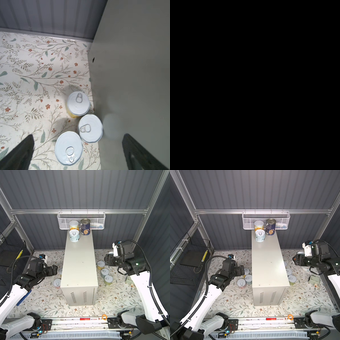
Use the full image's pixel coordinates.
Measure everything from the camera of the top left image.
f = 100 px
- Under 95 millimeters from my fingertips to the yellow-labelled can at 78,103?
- No.
